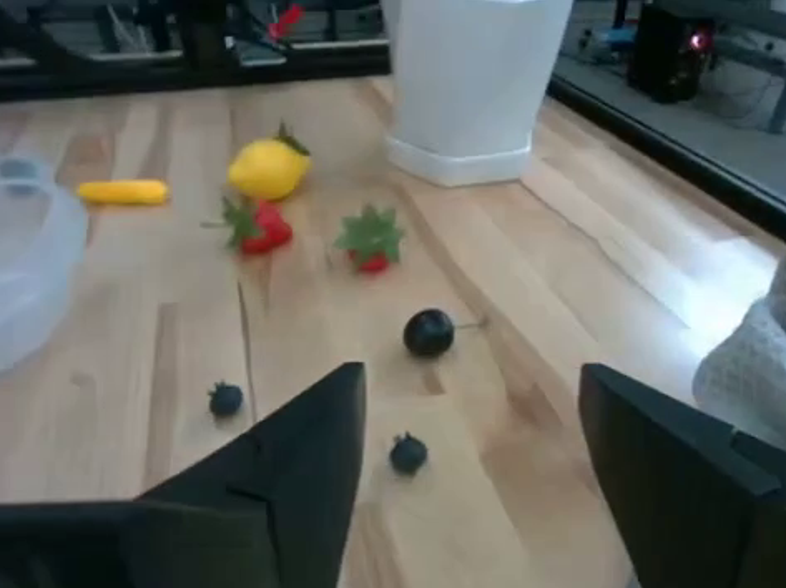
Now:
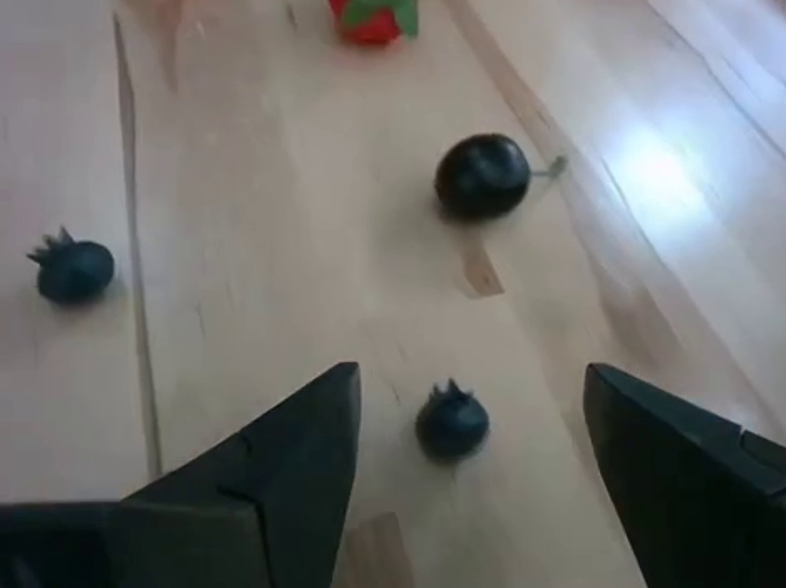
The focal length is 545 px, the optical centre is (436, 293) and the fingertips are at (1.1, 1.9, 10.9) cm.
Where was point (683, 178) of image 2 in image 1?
[571, 318]
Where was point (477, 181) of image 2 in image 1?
[424, 334]
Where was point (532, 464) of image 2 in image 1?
[456, 476]
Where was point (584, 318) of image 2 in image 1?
[495, 403]
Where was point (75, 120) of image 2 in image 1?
[221, 333]
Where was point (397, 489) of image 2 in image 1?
[378, 489]
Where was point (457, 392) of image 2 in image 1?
[410, 437]
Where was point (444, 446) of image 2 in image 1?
[404, 464]
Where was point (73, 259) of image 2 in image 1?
[226, 394]
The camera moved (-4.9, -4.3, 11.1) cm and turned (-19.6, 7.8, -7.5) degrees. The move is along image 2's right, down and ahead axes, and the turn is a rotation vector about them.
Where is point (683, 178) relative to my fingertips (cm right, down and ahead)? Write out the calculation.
In image 1: (571, 318)
Lens distortion: small
With the camera's turn undone = (571, 318) rotated by (19.6, -7.8, 7.5) degrees = (506, 142)
Parallax in x = 506 - 683 = -177 px
Pixels from centre = 506 - 436 = 70 px
Depth = (focal length · move right - pixels from centre · move ahead) / parallax = (545 · (-4.9) - 70 · 11.1) / (-177) = (-2670.5 - 777) / (-177) = -3447.5 / (-177) = 19.5 cm
Right of the camera = (x - centre x) · depth / focal length = (683 - 436) · 19.5 / 545 = 8.8 cm
Down from the camera = (y - centre y) · depth / focal length = (178 - 293) · 19.5 / 545 = -4.1 cm
Offset = (right, down, depth) - fingertips = (8.8, -4.1, 19.5) - (1.1, 1.9, 10.9) = (7.7, -6.0, 8.6) cm
If I closed now, would that point be between the fingertips? no
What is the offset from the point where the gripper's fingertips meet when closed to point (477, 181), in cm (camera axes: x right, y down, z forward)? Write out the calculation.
In image 1: (424, 334)
Lens distortion: small
With the camera's turn undone = (424, 334) rotated by (19.6, -7.8, 7.5) degrees = (354, 136)
Parallax in x = 354 - 477 = -123 px
Pixels from centre = 354 - 436 = -82 px
Depth = (focal length · move right - pixels from centre · move ahead) / parallax = (545 · (-4.9) - (-82) · 11.1) / (-123) = (-2670.5 - (-910.2)) / (-123) = -1760.3 / (-123) = 14.3 cm
Right of the camera = (x - centre x) · depth / focal length = (477 - 436) · 14.3 / 545 = 1.1 cm
Down from the camera = (y - centre y) · depth / focal length = (181 - 293) · 14.3 / 545 = -2.9 cm
Offset = (right, down, depth) - fingertips = (1.1, -2.9, 14.3) - (1.1, 1.9, 10.9) = (0.0, -4.8, 3.4) cm
If I closed now, would that point be between the fingertips? no
